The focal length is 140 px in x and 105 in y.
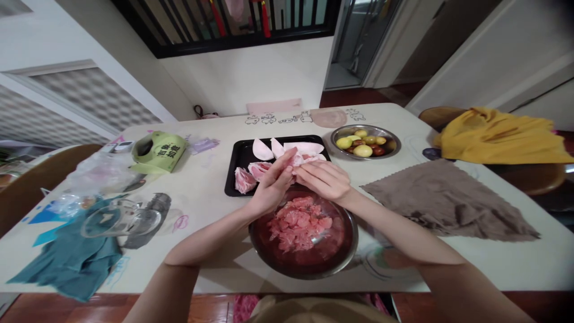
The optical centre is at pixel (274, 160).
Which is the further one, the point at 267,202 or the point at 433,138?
the point at 433,138

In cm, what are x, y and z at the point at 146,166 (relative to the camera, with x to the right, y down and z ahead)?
(-43.5, 2.6, 47.8)

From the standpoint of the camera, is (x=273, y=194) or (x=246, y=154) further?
(x=246, y=154)

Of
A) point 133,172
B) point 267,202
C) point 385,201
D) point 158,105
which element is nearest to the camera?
point 267,202

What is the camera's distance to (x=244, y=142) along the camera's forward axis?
0.529m

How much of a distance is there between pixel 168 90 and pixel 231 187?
45.96 inches

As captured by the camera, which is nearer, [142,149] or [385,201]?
[385,201]

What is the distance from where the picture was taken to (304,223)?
1.037 ft

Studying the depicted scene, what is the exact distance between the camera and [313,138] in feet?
1.643

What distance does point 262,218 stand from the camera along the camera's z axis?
1.152 feet

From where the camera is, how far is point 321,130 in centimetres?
58.4

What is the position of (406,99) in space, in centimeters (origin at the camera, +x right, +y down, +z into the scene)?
(186.6, -114.1, 199.4)

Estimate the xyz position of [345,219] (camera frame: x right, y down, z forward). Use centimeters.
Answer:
(15.2, 16.7, 29.9)

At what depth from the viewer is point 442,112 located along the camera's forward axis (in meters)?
0.576

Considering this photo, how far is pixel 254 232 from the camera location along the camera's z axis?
297 millimetres

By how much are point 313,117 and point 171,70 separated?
0.963m

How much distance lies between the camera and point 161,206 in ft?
1.419

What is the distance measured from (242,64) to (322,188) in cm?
109.5

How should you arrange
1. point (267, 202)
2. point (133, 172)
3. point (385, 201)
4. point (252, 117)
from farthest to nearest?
point (252, 117), point (133, 172), point (385, 201), point (267, 202)

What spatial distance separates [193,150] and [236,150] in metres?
0.197

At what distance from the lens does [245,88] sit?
1.011m

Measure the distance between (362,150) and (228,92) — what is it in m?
1.080

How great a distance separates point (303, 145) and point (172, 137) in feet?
1.673
